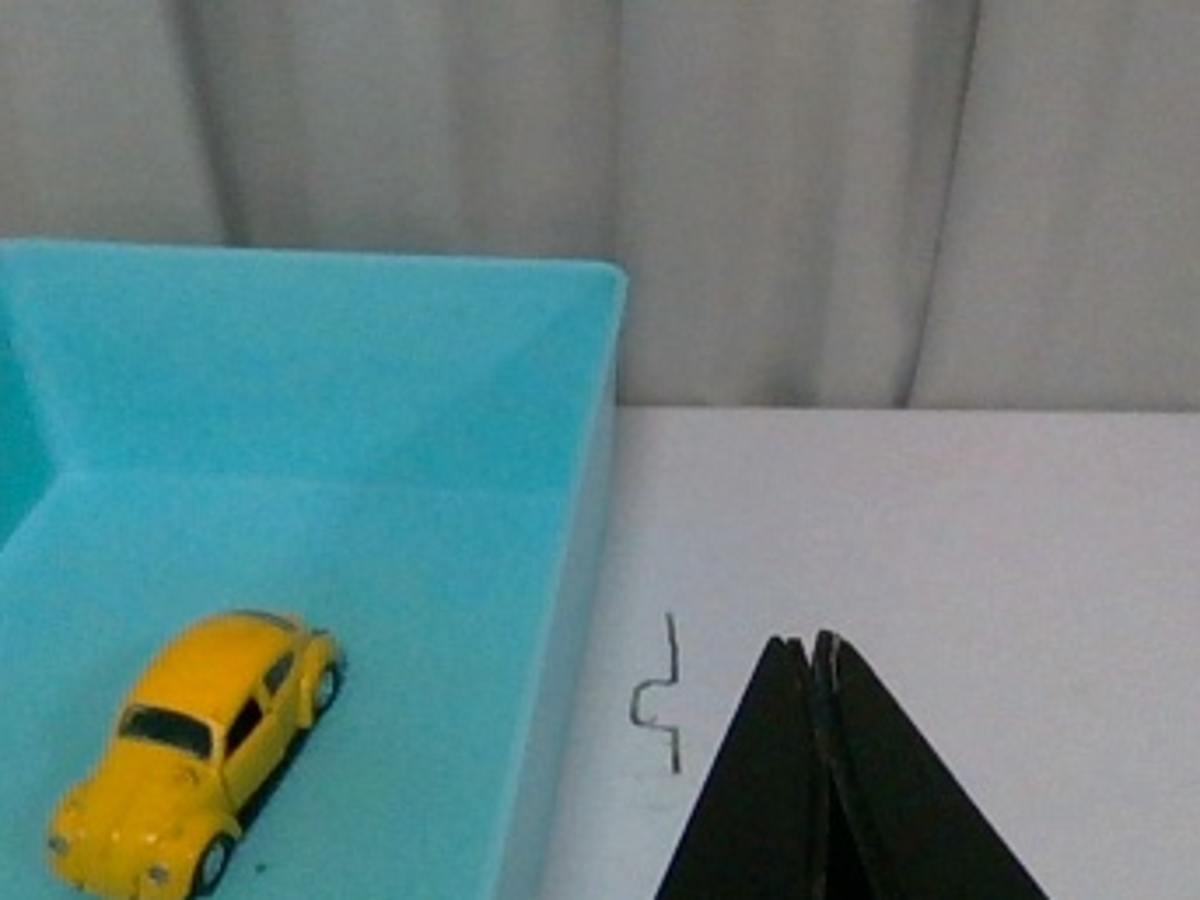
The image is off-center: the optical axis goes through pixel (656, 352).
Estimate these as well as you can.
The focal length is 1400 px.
(1) If the camera's axes are x right, y down, z forward, what are the coordinates of the toy relative to the camera, in inches?
Solution: (-5.4, 5.0, 14.7)
